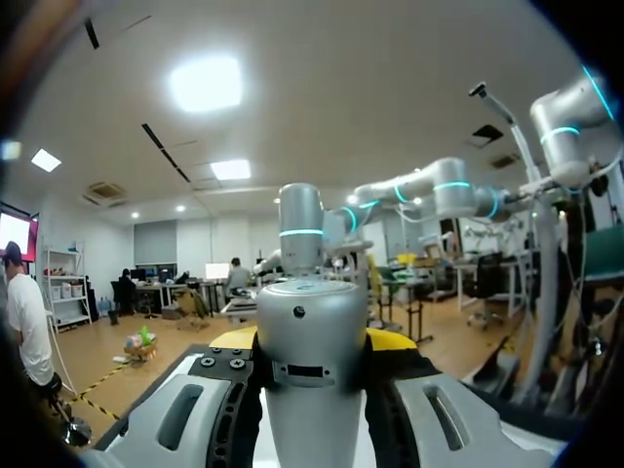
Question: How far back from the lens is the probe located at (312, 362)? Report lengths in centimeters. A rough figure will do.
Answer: 7 centimeters

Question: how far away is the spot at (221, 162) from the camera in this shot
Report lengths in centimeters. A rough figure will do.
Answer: 274 centimeters

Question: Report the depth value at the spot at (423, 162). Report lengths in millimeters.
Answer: 3210 millimeters

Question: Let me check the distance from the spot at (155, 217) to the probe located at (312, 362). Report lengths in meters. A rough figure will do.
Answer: 5.96 meters

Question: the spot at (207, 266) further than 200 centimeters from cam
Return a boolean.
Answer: true

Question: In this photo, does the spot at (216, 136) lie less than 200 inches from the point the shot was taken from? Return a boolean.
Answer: true

